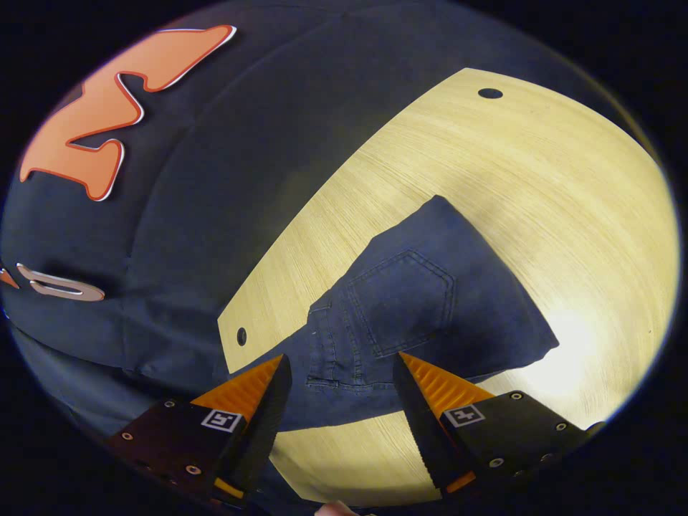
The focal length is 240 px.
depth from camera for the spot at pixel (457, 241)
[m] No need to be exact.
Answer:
0.22 m from the camera.
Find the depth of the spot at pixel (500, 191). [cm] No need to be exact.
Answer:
Somewhere near 24 cm.
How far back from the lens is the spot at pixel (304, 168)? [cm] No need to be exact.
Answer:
It's about 42 cm away.
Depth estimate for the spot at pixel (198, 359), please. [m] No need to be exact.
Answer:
Looks like 0.70 m.
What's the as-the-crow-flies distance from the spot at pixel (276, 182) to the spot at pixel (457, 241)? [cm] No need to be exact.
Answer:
approx 34 cm
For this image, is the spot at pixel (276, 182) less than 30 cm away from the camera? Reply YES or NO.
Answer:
NO
